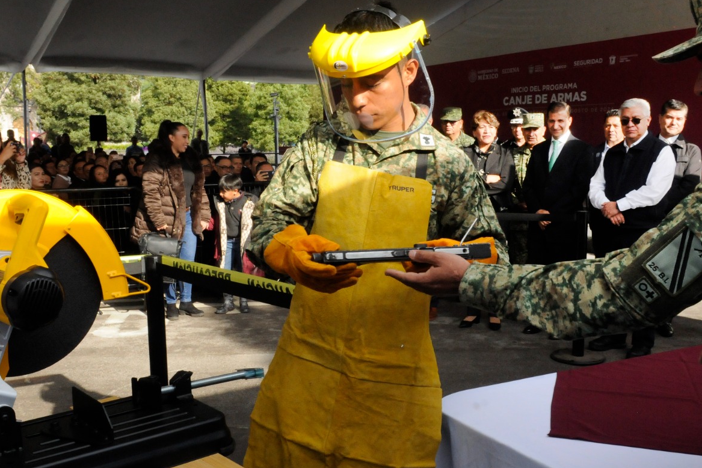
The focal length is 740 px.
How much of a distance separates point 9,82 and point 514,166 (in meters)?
11.3

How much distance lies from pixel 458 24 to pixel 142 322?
841cm

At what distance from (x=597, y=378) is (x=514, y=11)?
34.9ft

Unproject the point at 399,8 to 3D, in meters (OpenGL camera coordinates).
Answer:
(0.86, 4.00, -13.18)

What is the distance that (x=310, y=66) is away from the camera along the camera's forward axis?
53.5 feet

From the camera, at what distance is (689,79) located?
897 centimetres

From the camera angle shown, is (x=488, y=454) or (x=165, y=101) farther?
(x=165, y=101)

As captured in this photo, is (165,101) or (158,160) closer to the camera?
(158,160)

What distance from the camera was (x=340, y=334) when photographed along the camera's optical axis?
2.18 metres

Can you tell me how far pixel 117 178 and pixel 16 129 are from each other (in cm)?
7088

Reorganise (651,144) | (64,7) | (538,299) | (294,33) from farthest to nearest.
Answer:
(294,33) → (64,7) → (651,144) → (538,299)

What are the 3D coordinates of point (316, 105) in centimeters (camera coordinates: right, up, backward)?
(-238, 882, -5112)

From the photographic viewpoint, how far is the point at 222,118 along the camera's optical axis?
51665 mm

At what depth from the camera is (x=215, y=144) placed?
56745 millimetres

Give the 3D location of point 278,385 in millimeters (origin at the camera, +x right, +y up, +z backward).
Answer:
(-223, -469, -2295)

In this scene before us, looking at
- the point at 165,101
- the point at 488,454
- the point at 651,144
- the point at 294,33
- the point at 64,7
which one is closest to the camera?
the point at 488,454

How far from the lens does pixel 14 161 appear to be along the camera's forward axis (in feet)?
25.1

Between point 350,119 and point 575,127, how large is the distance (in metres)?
9.25

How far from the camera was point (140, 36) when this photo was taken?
13.6 metres

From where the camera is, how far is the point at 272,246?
2.08 meters

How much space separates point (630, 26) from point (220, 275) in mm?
8635

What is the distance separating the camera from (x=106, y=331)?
7.09 meters

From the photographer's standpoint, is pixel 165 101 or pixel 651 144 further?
pixel 165 101
